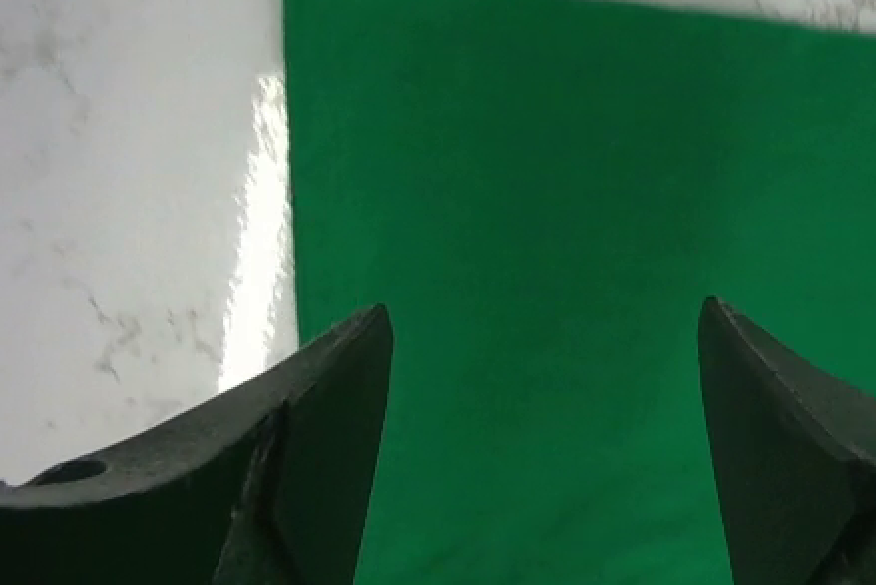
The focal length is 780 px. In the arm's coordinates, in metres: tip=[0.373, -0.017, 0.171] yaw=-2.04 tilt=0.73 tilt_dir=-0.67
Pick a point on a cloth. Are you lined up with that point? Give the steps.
Cloth: pixel (531, 170)
Spot straight below the gripper: (473, 207)
Error right in the picture ≈ 0.022 m
Error up in the picture ≈ 0.014 m
Picture right, in the arm's axes = (cos(yaw), sin(yaw)) = (cos(-2.04), sin(-2.04)) = (-0.452, -0.892)
Picture up, in the arm's axes = (-sin(yaw), cos(yaw)) = (0.892, -0.452)
Move = error right · picture right + error up · picture up = 0.022 · (-0.452, -0.892) + 0.014 · (0.892, -0.452) = (0.003, -0.026) m
New position = tip + move = (0.373, -0.017) + (0.003, -0.026) = (0.376, -0.043) m
Distance to move = √(0.003² + (-0.026)²) = 0.026 m
Lined up (within 0.02 m)? 0.026 ≥ 0.02, so no
